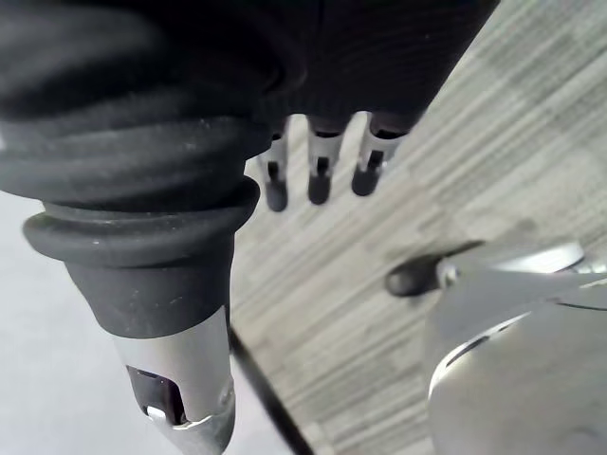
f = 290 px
In this image, the depth of point (555, 365) is roughly 4.2 inches.
The 3D distance between point (278, 315) and point (533, 285) comes to 22.1 inches.
From the lens, point (309, 227) is about 25.7 inches away.
Of point (373, 335) and point (278, 315), the lower depth value goes to point (373, 335).
Point (533, 285) sits 7.5 inches from the camera.
The z-distance from the camera to point (539, 142) is 18.8 inches.
The depth at point (551, 169) is 18.6 inches.
